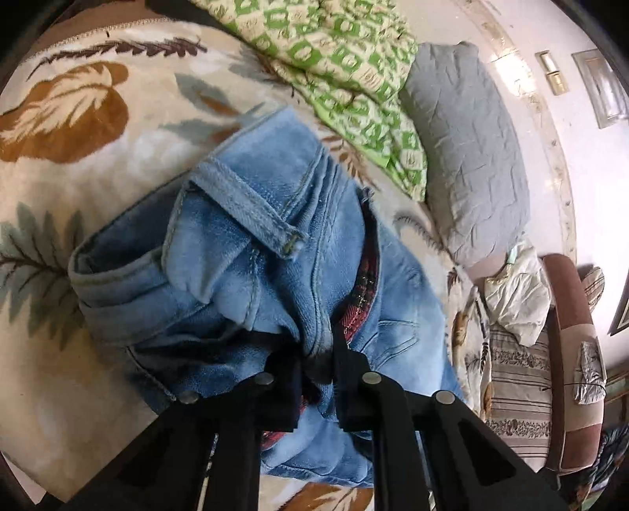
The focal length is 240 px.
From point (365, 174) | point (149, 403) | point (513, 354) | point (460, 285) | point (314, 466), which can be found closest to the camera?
point (149, 403)

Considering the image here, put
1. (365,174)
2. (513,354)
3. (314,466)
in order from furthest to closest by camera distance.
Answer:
(513,354), (365,174), (314,466)

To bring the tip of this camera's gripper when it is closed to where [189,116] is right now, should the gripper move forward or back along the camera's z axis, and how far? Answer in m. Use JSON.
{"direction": "forward", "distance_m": 0.021}

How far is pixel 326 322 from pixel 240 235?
2.10 inches

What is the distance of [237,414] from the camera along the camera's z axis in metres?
0.059

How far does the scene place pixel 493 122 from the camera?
377 mm

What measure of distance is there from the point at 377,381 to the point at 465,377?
0.464 meters

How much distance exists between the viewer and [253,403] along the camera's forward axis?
0.213 feet

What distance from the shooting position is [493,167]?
0.406 meters

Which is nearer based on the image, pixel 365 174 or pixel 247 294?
pixel 247 294

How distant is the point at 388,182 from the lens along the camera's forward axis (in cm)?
40.4

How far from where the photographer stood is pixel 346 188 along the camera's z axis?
0.149m

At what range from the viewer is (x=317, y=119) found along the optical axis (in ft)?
0.951

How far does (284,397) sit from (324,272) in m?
0.066

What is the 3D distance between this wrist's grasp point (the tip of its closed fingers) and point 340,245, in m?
0.051

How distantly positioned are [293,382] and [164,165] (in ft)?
0.505

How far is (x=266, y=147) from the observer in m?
0.114

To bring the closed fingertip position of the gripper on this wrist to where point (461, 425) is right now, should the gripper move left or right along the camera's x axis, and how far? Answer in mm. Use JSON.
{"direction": "right", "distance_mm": 46}

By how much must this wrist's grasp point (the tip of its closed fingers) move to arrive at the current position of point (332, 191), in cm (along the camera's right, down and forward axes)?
(1.2, -8.2, 0.8)

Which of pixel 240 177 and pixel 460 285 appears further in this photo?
pixel 460 285

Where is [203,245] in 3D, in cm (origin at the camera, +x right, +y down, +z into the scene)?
(-4.5, -1.0, 9.1)

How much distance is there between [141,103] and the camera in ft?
0.374

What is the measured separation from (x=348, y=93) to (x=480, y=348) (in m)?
0.748

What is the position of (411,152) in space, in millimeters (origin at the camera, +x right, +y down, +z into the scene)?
(195, -235, 409)

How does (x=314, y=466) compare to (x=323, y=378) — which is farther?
(x=314, y=466)

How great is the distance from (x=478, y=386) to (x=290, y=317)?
25.05 inches

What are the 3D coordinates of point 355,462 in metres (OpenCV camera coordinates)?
(0.033, 0.153, 0.145)
